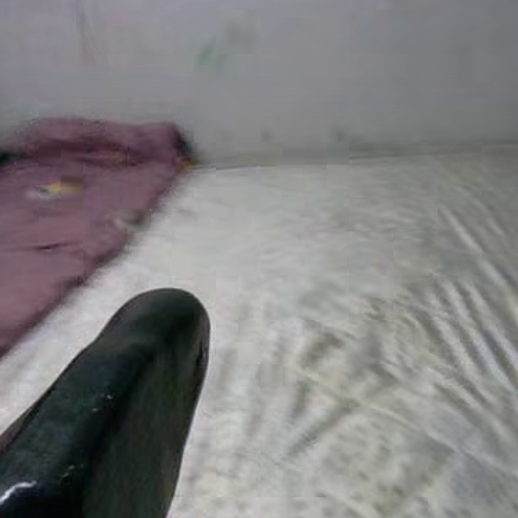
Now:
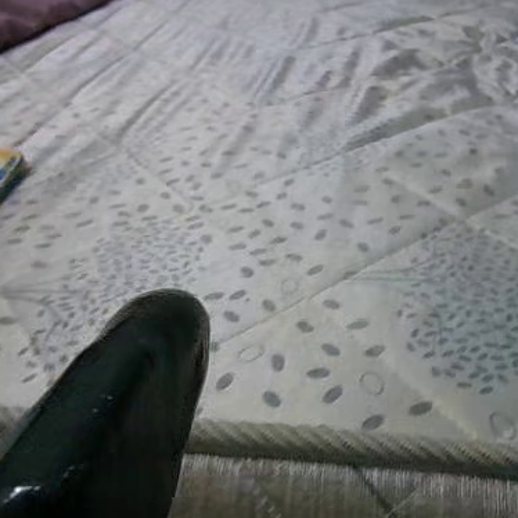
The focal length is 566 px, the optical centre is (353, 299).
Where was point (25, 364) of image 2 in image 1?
out of view
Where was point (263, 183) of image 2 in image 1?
[222, 509]
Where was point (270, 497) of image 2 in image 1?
out of view
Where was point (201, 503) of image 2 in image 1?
out of view
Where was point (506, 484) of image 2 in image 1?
out of view
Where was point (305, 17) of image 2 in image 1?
[237, 297]
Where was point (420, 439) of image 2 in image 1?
out of view
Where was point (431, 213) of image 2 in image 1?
out of view
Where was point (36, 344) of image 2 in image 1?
out of view
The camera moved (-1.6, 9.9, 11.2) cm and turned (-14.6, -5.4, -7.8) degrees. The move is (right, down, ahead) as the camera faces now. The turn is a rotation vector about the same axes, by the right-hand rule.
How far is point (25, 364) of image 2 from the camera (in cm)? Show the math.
Match in image 1: out of view, so can't triangulate
Estimated depth: about 21.8 cm
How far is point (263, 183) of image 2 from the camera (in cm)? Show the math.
Match in image 1: (222, 509)
Lens distortion: small
Corrected for the turn = (222, 509) rotated by (14.6, 5.4, 7.8) degrees = (267, 340)
Shift in y = 340 - 183 = 157 px
Pixels from centre = 340 - 299 = 41 px
Depth = (focal length * move down - pixels from centre * move ahead) / shift = (566 * 9.9 - 41 * 11.2) / 157 = (5603.4 - 459.2) / 157 = 5144.2 / 157 = 32.8 cm
